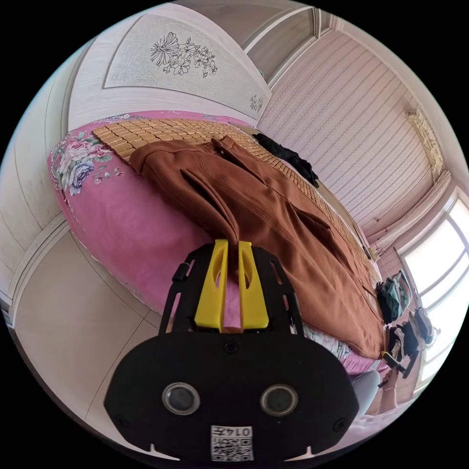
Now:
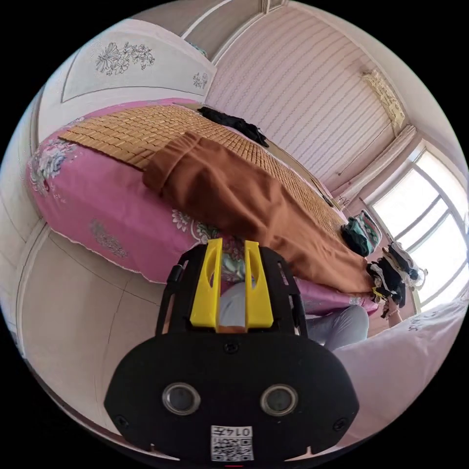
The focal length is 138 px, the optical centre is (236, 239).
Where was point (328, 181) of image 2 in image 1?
[366, 226]
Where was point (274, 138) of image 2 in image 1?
[320, 175]
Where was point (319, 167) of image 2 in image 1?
[359, 210]
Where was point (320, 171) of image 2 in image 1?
[360, 215]
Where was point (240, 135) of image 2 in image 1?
[295, 171]
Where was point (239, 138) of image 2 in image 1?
[295, 176]
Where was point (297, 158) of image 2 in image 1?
[339, 198]
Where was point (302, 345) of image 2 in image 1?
on the gripper
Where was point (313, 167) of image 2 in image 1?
[354, 210]
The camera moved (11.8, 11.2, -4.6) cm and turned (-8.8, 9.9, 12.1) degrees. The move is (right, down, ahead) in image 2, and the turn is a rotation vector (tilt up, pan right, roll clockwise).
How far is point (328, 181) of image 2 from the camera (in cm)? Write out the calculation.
Same point in image 1: (366, 226)
Lens distortion: too large to triangulate
Depth ≈ 206.5 cm
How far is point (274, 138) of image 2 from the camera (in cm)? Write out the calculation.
Same point in image 1: (320, 175)
Lens distortion: too large to triangulate
Depth ≈ 170.9 cm
